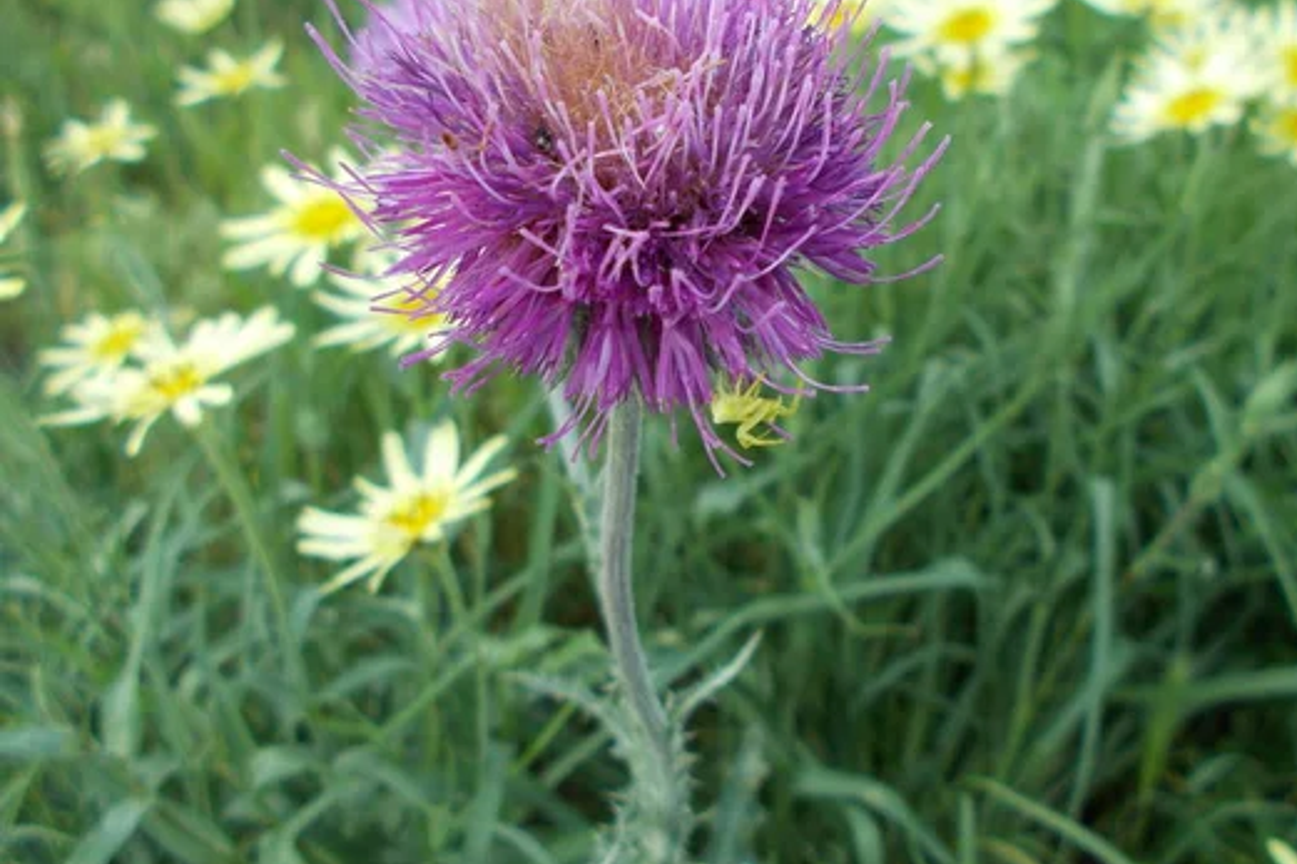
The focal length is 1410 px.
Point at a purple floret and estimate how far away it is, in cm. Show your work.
Location: (628, 145)
Edges: (334, 6), (872, 280)
Size in pixels = √((872 - 334)² + (280 - 6)²) = 604 px
True size ≈ 5.0 cm
Depth = focal length · true size / size in pixels = 1410 · 5.0 / 604 = 11.7 cm
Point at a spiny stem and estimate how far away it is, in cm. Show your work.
Location: (623, 573)
Edges: (613, 412), (658, 760)
Size in pixels = √((658 - 613)² + (760 - 412)²) = 351 px
True size ≈ 3.0 cm
Depth = focal length · true size / size in pixels = 1410 · 3.0 / 351 = 12.1 cm
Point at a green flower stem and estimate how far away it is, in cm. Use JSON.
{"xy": [643, 708], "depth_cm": 12.7}
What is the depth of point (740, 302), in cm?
11.5
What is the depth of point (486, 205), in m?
0.114
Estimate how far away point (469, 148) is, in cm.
11.3
